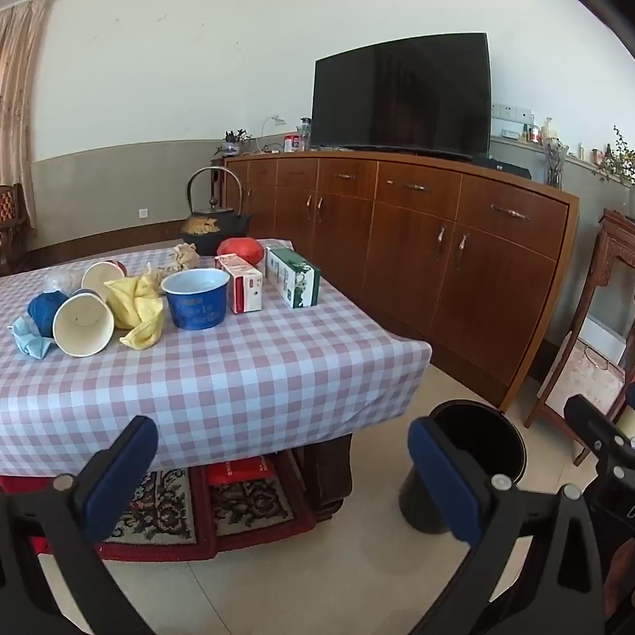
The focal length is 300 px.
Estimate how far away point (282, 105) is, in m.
1.922
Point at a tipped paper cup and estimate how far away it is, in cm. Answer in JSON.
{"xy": [83, 324], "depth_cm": 28.5}
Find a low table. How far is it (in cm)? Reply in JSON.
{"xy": [190, 381], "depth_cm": 26.6}
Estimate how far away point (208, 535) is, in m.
0.419
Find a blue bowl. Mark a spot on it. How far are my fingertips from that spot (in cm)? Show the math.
Where the fingertips would meet: pixel (278, 410), depth ~ 13.1 cm
Blue bowl: pixel (195, 303), depth ~ 31.9 cm
Ahead = object depth - fingertip depth = 31.9 - 13.1 = 18.8 cm
Right of the fingertips ~ -9.2 cm
Down from the fingertips ~ -6.7 cm
Total distance = sqrt(ahead**2 + right**2 + down**2) = sqrt(18.8**2 + (-9.2)**2 + (-6.7)**2) = 22.0 cm
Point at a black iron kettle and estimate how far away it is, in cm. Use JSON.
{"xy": [215, 220], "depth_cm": 55.7}
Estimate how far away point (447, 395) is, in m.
0.907
